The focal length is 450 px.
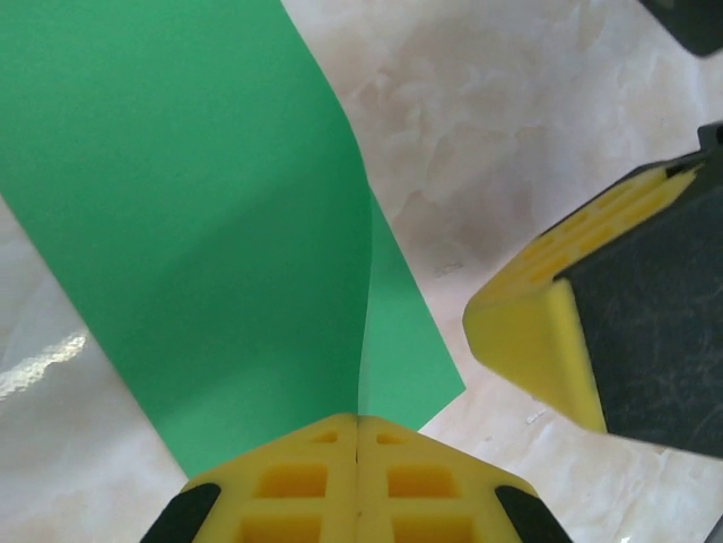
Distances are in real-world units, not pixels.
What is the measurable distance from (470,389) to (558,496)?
0.237ft

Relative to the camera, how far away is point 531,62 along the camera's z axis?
18.3cm

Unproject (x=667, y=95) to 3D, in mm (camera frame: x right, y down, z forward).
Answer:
(158, -91, 222)

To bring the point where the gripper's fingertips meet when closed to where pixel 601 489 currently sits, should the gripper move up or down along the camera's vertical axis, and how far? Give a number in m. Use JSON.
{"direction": "down", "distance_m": 0.065}

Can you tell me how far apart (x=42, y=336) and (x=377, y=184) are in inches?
4.27

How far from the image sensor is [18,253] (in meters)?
0.11

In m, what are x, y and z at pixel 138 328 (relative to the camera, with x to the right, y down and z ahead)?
(-0.060, 0.015, 0.123)

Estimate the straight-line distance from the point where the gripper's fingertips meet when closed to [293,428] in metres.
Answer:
0.06

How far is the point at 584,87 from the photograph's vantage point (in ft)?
0.65

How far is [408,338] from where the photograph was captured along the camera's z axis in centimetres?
16.0

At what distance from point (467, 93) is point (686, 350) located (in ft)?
0.42

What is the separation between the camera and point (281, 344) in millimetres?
141

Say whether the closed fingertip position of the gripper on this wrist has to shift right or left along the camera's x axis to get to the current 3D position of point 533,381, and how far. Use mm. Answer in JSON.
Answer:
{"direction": "right", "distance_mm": 34}

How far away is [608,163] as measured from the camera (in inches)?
8.03

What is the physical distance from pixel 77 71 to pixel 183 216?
45 mm

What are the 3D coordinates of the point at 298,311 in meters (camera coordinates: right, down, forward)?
(-0.018, 0.012, 0.143)

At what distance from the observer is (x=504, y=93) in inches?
6.98

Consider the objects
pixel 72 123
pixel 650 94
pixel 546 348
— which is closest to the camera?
pixel 546 348

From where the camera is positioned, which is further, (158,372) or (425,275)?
(425,275)

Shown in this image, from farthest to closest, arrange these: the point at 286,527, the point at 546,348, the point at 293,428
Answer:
the point at 293,428 → the point at 546,348 → the point at 286,527

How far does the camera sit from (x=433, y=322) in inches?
6.48

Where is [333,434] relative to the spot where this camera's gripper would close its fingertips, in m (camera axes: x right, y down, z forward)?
(-0.005, -0.005, -0.012)

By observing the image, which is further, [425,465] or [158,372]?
[158,372]

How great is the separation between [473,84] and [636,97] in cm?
9.9

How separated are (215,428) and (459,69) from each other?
15.2 cm

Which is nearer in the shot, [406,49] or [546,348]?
[546,348]

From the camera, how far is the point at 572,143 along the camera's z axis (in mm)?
194
